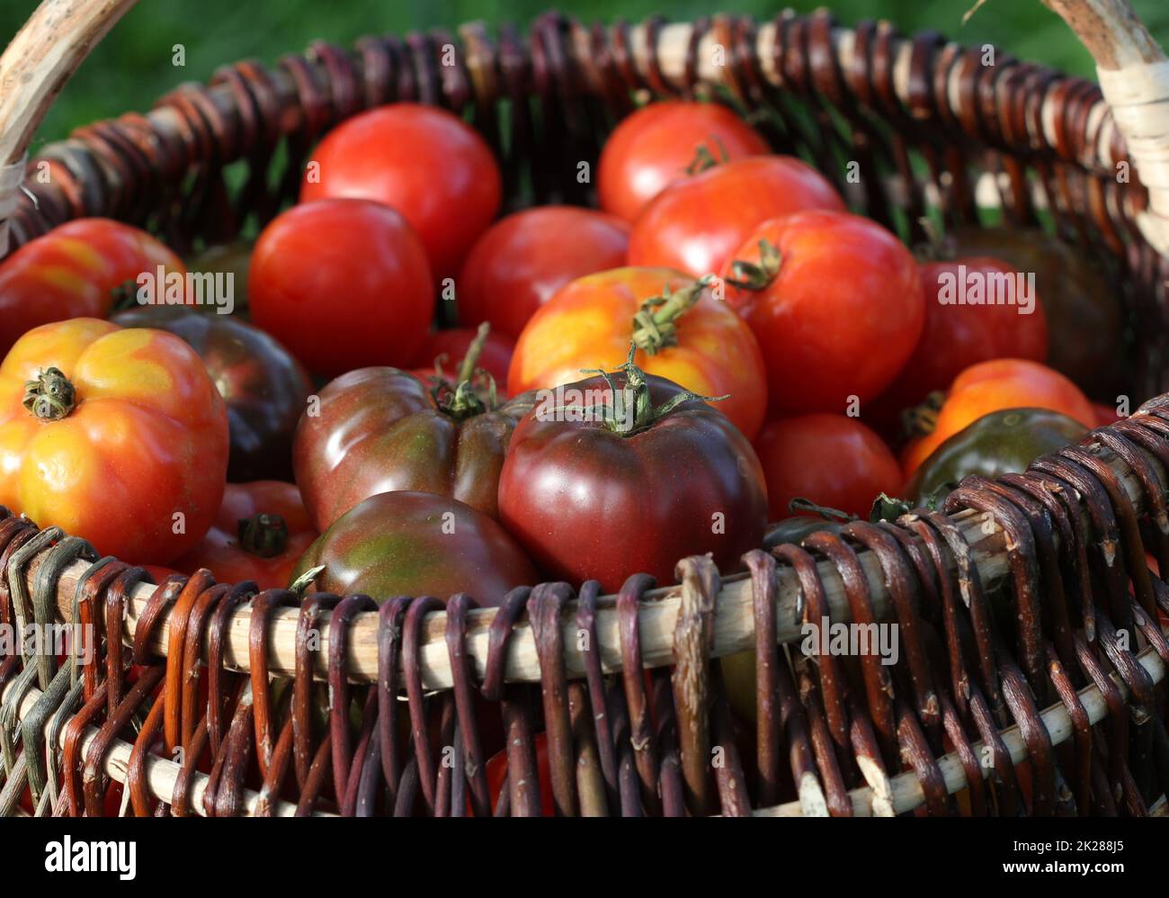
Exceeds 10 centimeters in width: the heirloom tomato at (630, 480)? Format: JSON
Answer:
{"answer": false}
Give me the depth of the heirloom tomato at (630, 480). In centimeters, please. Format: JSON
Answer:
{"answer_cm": 51.9}
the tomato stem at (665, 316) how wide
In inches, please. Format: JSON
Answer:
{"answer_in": 0.5}
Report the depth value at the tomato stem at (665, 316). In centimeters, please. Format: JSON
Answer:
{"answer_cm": 61.4}
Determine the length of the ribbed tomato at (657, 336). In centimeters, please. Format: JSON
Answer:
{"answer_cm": 7.8}
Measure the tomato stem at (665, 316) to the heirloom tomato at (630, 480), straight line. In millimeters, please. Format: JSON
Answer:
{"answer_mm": 110}
